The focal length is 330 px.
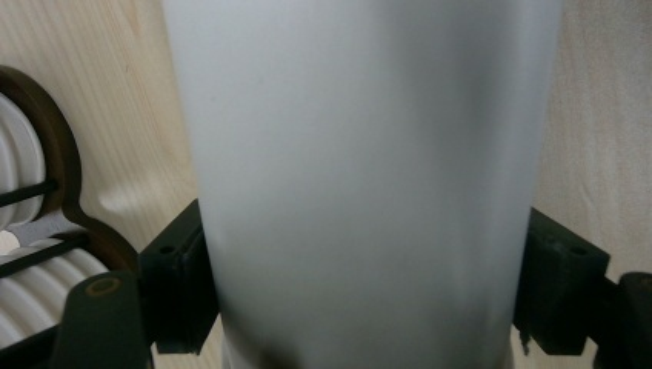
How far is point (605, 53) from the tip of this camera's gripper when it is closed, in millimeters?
104

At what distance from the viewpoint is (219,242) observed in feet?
0.206

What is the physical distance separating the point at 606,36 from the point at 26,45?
0.278 metres

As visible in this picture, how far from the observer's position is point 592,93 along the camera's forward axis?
0.396 feet

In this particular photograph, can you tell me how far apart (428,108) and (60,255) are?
0.220 meters

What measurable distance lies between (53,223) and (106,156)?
0.060 metres

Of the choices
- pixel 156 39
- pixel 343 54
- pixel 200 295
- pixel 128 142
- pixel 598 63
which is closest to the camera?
pixel 343 54

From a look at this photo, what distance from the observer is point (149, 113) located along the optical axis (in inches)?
6.97

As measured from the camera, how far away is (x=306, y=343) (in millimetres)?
63

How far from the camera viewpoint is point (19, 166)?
178 mm

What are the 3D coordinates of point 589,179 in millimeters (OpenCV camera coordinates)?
(102, -2, 128)

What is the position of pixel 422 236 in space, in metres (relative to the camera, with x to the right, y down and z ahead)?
(0.015, 0.008, 0.053)

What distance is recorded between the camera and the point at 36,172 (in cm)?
18.5

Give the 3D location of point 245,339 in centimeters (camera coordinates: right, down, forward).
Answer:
(-1.7, 3.2, 6.9)

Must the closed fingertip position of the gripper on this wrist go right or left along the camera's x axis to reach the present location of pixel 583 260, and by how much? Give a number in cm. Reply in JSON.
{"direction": "right", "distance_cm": 3.6}

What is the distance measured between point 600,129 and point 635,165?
0.062 ft

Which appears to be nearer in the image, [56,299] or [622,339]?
[622,339]

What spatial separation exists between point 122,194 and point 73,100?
0.059 m

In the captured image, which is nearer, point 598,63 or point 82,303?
point 82,303

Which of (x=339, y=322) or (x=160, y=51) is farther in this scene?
(x=160, y=51)

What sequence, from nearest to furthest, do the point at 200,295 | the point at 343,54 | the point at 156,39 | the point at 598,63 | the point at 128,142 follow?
the point at 343,54 → the point at 200,295 → the point at 598,63 → the point at 156,39 → the point at 128,142

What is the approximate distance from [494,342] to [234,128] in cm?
6.6

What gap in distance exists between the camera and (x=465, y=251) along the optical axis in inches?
2.20

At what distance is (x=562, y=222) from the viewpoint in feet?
0.443

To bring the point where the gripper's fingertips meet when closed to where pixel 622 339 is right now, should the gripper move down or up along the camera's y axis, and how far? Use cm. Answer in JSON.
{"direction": "down", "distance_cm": 1.8}

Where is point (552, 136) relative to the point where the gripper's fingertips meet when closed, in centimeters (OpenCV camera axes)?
(7.8, -2.6, 1.4)

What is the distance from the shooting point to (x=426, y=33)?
4.3 cm
